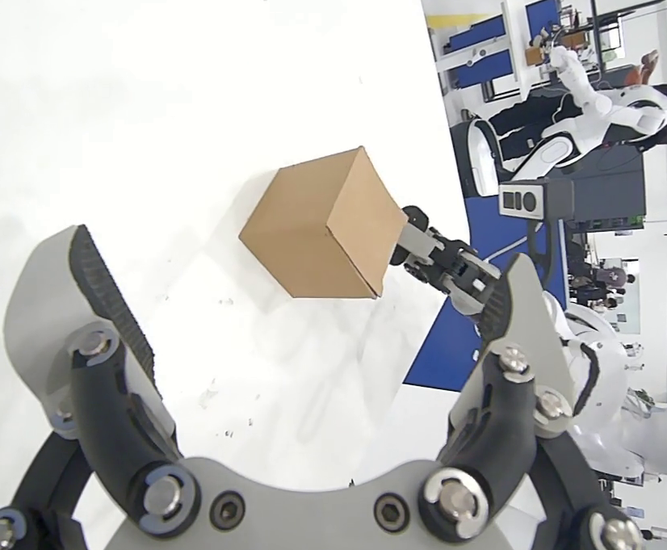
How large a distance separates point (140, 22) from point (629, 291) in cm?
690.3

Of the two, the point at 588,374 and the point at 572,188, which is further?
the point at 588,374

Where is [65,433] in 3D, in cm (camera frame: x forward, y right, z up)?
(7.7, -5.6, -3.3)

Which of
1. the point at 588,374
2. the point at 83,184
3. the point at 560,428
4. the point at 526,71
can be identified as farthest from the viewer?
the point at 526,71

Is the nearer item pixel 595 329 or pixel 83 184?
pixel 83 184

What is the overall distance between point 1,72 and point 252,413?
0.257 m

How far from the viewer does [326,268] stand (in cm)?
27.6

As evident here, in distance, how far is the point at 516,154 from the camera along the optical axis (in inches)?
107.92

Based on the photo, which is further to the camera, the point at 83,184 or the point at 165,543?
the point at 83,184

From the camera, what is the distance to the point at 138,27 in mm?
213

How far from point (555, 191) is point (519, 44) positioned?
7.293 ft

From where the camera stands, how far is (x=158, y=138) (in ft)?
0.746

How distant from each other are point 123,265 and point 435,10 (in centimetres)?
339.9

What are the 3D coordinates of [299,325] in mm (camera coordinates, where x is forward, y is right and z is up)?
(340, -30, -44)

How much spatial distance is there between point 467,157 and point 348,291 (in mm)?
2372

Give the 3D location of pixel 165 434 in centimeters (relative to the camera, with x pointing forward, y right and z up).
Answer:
(7.5, -3.3, -3.1)

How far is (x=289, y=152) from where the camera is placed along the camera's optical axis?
1.094ft

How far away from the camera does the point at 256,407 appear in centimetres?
29.5

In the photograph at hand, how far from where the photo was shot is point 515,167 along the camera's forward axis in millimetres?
2770

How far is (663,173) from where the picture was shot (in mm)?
5447

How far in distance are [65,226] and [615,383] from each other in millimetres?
484

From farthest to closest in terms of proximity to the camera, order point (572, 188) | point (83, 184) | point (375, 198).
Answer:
1. point (572, 188)
2. point (375, 198)
3. point (83, 184)

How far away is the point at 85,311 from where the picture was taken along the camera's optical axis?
0.080m
